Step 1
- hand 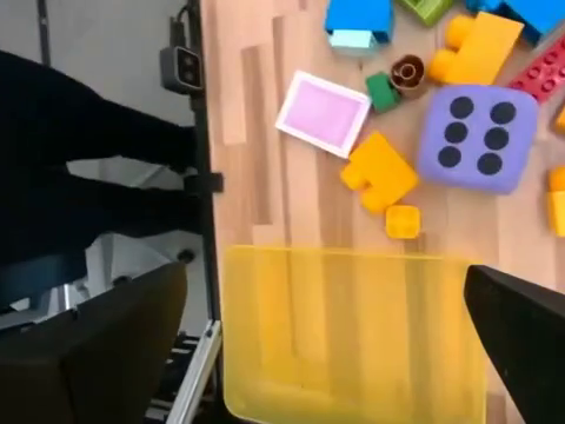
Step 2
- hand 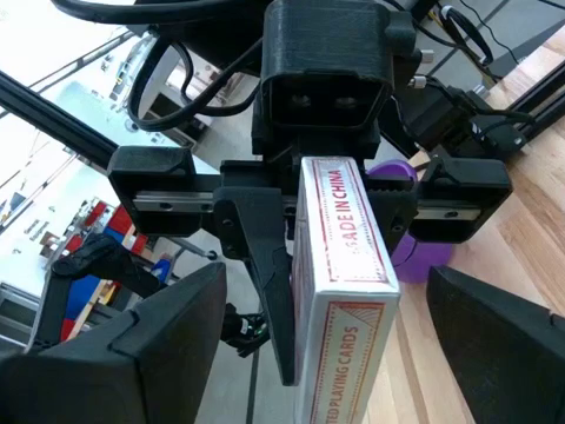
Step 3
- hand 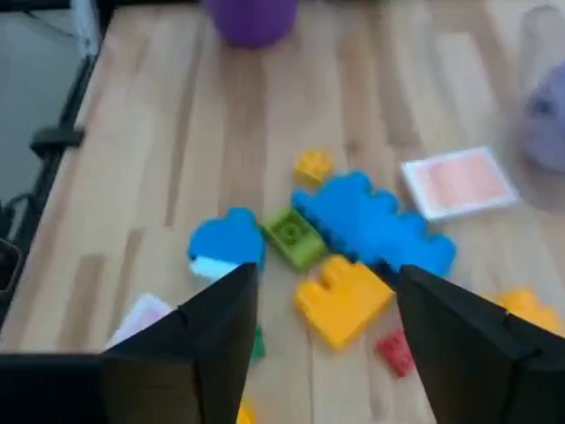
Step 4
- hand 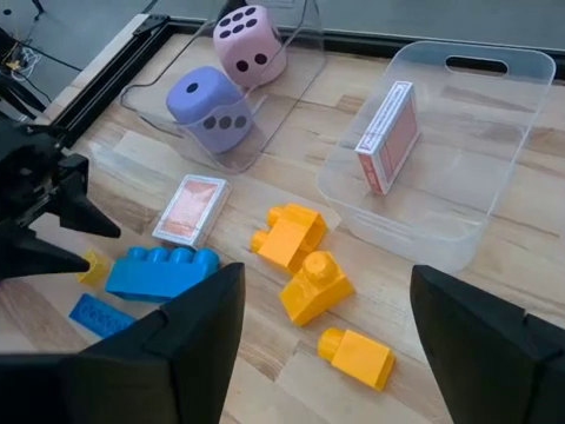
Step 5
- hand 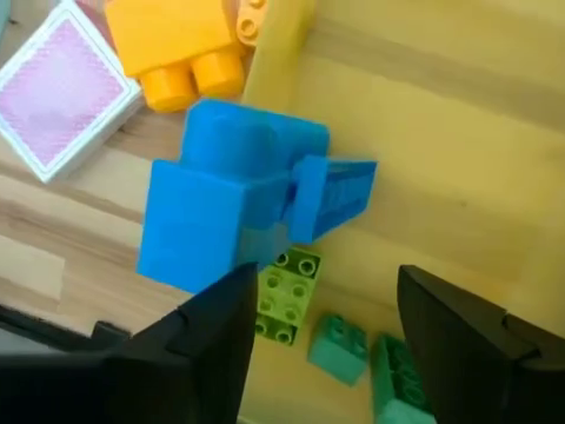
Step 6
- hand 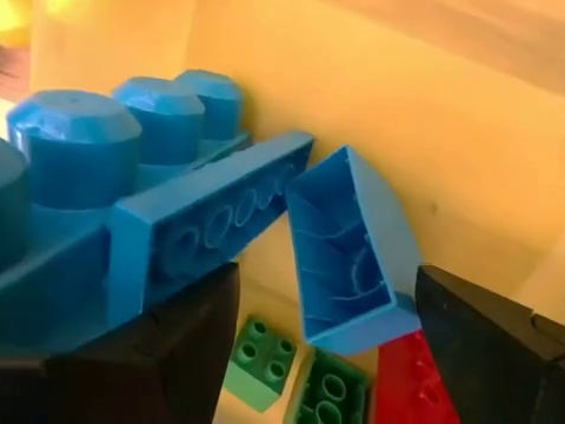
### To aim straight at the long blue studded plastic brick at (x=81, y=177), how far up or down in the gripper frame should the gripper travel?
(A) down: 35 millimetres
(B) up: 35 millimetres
B

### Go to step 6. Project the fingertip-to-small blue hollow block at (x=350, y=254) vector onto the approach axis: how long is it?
28 millimetres

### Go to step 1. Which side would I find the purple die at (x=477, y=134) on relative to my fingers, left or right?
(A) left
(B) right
B

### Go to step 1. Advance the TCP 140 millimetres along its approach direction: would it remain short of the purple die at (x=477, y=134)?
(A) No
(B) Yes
B

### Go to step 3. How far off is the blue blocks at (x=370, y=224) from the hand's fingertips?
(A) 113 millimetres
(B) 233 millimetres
B

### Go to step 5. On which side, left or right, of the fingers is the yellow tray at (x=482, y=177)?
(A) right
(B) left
A

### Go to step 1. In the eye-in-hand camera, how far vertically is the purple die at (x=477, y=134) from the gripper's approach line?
up: 10 millimetres

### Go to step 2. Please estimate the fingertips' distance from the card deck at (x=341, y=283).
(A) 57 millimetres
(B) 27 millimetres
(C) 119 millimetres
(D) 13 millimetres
B

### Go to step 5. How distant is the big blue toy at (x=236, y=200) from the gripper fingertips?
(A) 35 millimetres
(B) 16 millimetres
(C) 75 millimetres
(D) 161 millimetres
A

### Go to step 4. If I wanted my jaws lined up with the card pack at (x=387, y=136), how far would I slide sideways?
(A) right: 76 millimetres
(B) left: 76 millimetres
A

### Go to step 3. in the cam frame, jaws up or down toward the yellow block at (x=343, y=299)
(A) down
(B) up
A

